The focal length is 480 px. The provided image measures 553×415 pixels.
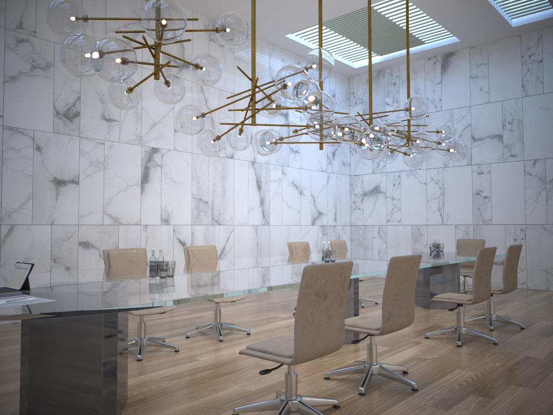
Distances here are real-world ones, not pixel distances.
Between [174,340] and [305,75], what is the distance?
310 cm

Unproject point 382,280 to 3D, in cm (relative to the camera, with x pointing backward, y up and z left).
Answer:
(-1092, -166, -242)

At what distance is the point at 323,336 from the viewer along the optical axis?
2.86m

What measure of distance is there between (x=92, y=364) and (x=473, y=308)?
5.83m

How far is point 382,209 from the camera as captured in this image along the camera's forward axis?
37.4 feet

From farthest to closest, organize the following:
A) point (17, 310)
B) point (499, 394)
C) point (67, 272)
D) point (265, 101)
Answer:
point (265, 101) → point (67, 272) → point (499, 394) → point (17, 310)

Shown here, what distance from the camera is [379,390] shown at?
11.6ft

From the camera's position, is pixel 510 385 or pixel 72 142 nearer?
pixel 510 385

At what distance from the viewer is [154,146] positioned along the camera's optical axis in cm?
773

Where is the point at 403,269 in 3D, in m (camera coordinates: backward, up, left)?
(-3.55, -0.46, -0.94)

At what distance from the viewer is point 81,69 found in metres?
3.12

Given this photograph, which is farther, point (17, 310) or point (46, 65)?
point (46, 65)

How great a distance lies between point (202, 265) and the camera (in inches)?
187

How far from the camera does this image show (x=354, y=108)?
1201cm

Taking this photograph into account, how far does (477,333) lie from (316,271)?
10.2ft

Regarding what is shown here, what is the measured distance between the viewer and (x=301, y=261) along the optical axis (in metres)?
5.25

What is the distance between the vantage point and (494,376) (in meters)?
3.86

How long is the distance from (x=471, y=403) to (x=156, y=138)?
20.0 feet

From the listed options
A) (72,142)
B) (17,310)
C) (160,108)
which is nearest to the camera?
(17,310)

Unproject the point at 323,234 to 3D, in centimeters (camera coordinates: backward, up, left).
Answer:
(-1110, -62, -108)

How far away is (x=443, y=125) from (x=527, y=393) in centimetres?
433

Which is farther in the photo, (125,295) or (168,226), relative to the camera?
(168,226)

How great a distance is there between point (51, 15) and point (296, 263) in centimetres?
306
